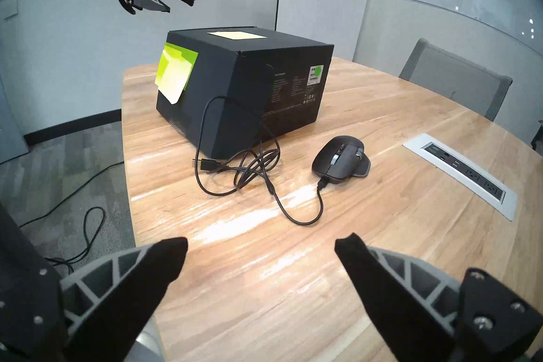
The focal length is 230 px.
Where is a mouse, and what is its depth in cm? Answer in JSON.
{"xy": [342, 159], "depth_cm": 32.4}
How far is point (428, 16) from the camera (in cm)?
191.8
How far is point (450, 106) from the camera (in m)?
0.702
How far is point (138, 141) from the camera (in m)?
0.381
